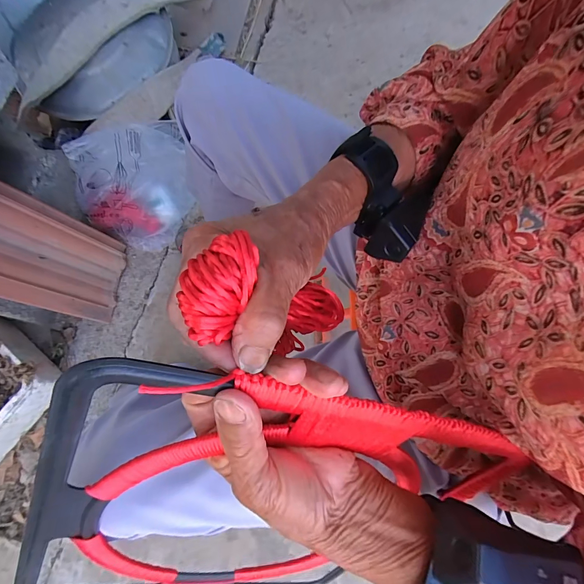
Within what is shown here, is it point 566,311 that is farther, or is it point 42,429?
point 42,429

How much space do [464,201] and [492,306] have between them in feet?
0.24

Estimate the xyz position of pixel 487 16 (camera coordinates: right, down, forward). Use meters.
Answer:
(0.628, -0.908, 1.084)

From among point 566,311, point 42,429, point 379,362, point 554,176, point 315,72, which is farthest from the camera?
point 315,72

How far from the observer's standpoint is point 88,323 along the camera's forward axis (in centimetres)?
73.9

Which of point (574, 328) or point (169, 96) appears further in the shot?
point (169, 96)

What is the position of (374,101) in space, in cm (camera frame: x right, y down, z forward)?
(7.2, -17.4, 29.5)

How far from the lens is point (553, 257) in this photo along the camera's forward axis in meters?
0.18

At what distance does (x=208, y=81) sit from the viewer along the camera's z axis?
38.3 centimetres

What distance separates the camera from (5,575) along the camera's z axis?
1.968 ft

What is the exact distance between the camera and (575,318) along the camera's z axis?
0.18 metres

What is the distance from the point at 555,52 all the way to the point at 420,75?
0.10 meters

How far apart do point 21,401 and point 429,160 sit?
0.79 meters

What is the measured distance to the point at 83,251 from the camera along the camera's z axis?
68.3 cm

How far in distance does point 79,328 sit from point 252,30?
100.5 cm

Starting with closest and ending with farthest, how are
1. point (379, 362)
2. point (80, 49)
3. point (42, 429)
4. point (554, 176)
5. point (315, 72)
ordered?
1. point (554, 176)
2. point (379, 362)
3. point (42, 429)
4. point (80, 49)
5. point (315, 72)

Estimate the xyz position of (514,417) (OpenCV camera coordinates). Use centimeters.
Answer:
(13.1, 7.5, 21.2)

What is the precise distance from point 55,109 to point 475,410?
3.618 ft

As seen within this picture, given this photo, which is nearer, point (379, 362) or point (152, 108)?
point (379, 362)

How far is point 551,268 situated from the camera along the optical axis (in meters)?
0.18

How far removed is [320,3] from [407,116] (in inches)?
40.07

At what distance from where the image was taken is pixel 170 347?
0.72m

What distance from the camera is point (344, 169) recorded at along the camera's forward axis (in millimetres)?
232
